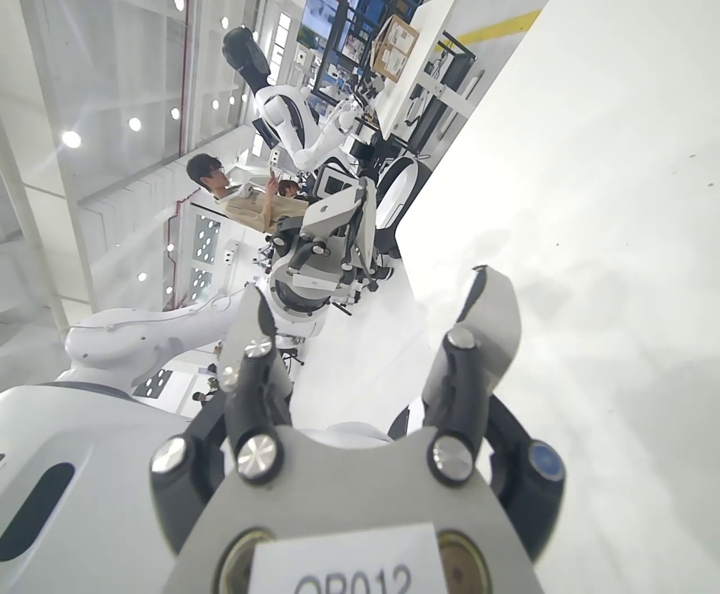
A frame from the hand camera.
How far off is point column 413, row 344 from point column 392, row 178 in m? Format: JSON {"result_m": 1.16}
depth from camera for point column 392, row 178
Answer in m. Format: JSON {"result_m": 1.83}
In this picture, how far from the camera is point column 147, row 271 in m? Format: JSON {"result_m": 4.67}
Is point column 458, row 25 less than 4.5 m away from where the picture was taken? Format: JSON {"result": true}
Depth of point column 70, row 199 from the viewer in m? Format: JSON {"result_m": 2.97}
Give me the range from the camera to point column 413, row 344. Answer in m. Format: JSON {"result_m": 1.63}
